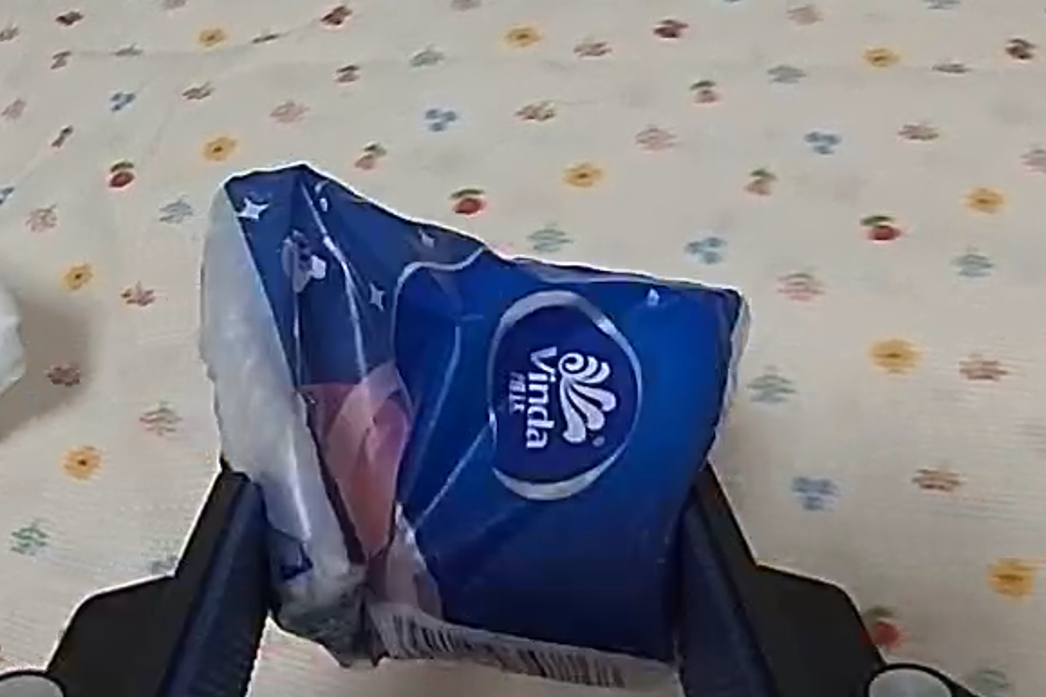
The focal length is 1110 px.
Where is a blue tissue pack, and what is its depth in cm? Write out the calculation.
Location: (470, 439)
Edge pixels: (215, 389), (686, 492)
Size in the image = √((686 − 215)² + (492 − 389)²) = 482 px
Actual size ≈ 5.3 cm
Distance = focal length × actual size / size in the image = 1110 × 5.3 / 482 = 12.2 cm
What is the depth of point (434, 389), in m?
0.120
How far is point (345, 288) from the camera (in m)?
0.125
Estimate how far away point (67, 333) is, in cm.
23.7
